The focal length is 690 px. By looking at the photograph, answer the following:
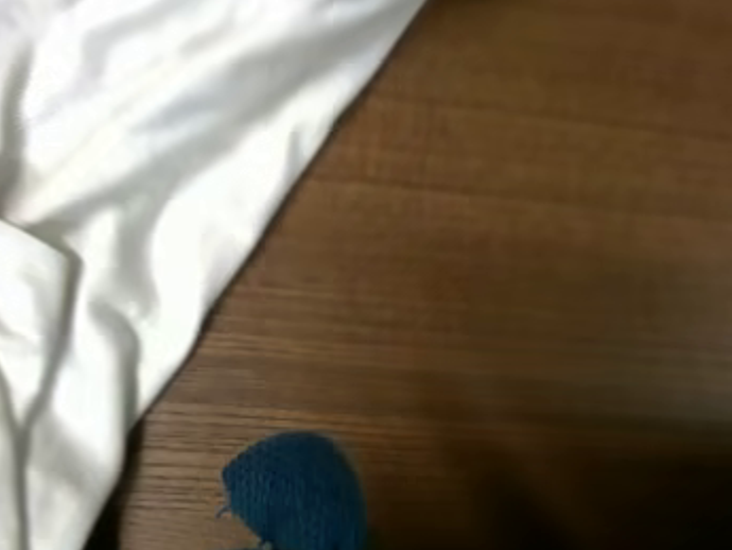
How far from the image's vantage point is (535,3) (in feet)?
0.72

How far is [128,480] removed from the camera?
0.19 meters

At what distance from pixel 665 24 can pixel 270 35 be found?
12.5cm

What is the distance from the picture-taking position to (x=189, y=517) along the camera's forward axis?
7.57 inches

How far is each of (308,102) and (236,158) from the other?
0.087 ft

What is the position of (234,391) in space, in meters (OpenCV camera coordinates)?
(-0.038, 0.034, 0.198)

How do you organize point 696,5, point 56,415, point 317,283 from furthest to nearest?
point 696,5
point 317,283
point 56,415

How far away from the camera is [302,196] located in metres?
0.21

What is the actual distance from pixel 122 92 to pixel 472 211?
10.5 centimetres

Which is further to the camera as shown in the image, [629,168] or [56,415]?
[629,168]

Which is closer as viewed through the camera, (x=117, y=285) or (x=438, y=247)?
(x=117, y=285)

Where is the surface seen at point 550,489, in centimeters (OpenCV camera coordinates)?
(5.5, 6.4, 20.4)

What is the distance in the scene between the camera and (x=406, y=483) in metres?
0.20

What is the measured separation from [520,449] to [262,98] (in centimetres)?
12.7

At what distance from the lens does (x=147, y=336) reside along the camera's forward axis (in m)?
0.19

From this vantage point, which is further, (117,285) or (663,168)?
(663,168)

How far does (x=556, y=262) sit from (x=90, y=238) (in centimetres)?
13.6

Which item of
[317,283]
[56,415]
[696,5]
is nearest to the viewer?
[56,415]

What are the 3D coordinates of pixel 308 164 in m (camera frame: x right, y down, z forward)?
(-0.017, -0.033, 0.207)

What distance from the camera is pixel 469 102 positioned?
21.4cm

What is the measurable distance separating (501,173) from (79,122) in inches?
4.82

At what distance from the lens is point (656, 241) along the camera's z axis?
216mm

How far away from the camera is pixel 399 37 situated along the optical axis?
0.702ft
